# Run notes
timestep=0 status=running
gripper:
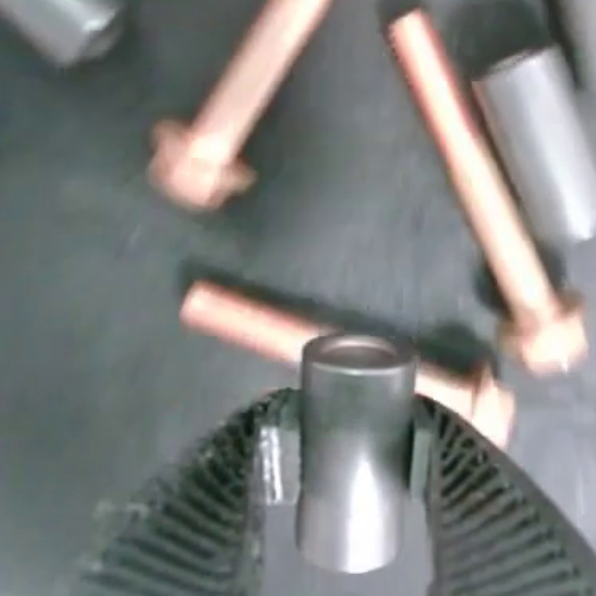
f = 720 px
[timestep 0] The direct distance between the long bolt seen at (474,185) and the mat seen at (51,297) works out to 10.6 centimeters.
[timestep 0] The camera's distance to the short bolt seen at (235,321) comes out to 16.5 centimeters.
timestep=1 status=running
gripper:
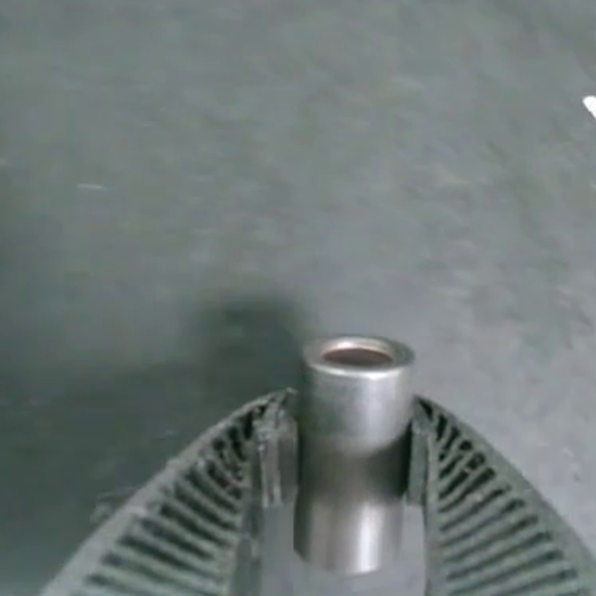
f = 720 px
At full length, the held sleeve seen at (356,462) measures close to 4.0 centimeters.
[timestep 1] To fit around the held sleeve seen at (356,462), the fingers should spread 1.8 centimeters.
